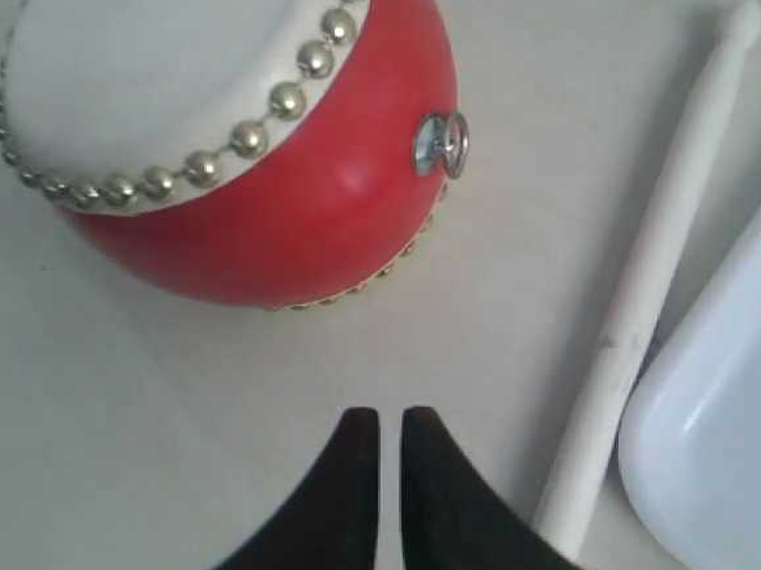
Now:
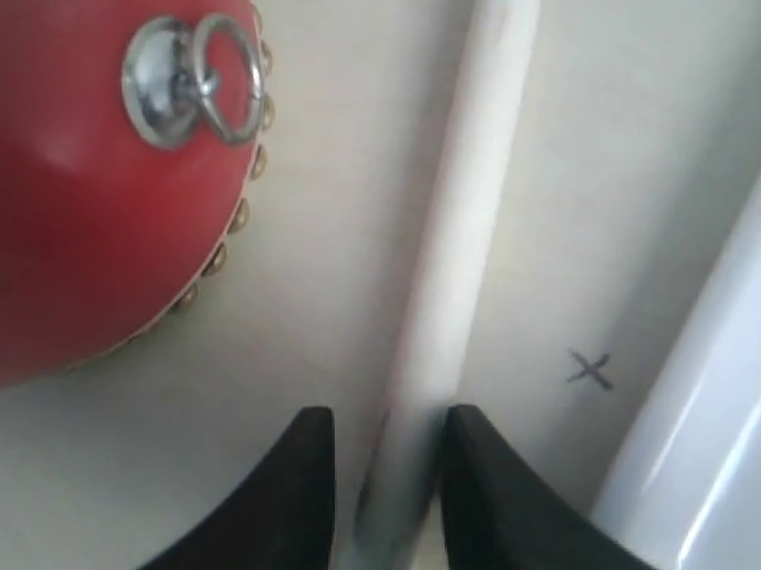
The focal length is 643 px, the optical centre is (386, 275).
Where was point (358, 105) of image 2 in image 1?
[506, 165]
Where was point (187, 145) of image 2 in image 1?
[428, 176]
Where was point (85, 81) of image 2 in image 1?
[399, 140]
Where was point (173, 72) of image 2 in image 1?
[431, 139]
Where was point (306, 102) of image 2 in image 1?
[471, 160]
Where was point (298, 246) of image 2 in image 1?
[458, 248]
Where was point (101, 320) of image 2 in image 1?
[358, 269]
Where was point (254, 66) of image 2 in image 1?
[465, 137]
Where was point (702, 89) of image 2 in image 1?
[732, 176]
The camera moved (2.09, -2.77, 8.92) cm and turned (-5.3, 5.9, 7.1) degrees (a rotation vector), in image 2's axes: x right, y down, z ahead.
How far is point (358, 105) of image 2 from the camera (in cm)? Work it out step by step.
Match in image 1: (506, 165)
Lens distortion: small
Corrected for the turn = (506, 165) rotated by (5.3, -5.9, -7.1) degrees = (422, 94)
Parallax in x = 422 - 358 = 64 px
Pixels from centre = 422 - 386 = 36 px
Depth = (focal length · move right - pixels from centre · move ahead) / parallax = (643 · 2.09 - 36 · 8.92) / 64 = (1343.87 - 321.12) / 64 = 1022.75 / 64 = 16.0 cm
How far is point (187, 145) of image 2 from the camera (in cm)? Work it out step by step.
Match in image 1: (428, 176)
Lens distortion: small
Corrected for the turn = (428, 176) rotated by (5.3, -5.9, -7.1) degrees = (345, 114)
Parallax in x = 345 - 187 = 158 px
Pixels from centre = 345 - 386 = -41 px
Depth = (focal length · move right - pixels from centre · move ahead) / parallax = (643 · 2.09 - (-41) · 8.92) / 158 = (1343.87 - (-365.72)) / 158 = 1709.59 / 158 = 10.8 cm
